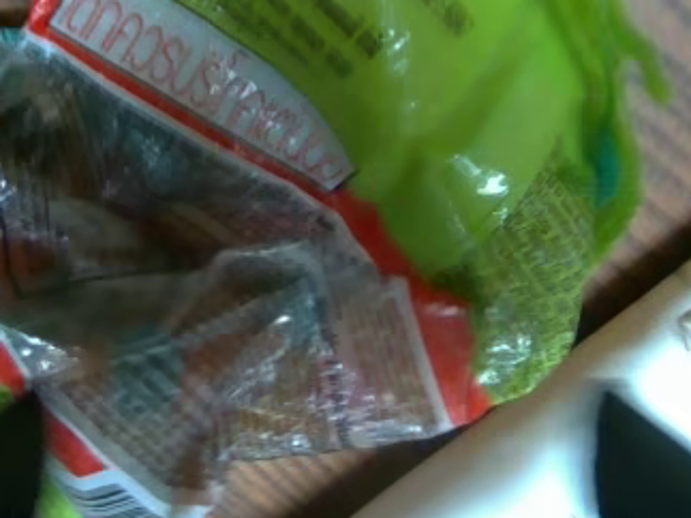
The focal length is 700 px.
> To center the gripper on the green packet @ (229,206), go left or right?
left
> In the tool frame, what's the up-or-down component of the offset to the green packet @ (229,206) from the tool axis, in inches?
up 0.8
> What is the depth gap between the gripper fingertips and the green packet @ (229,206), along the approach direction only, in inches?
0.9
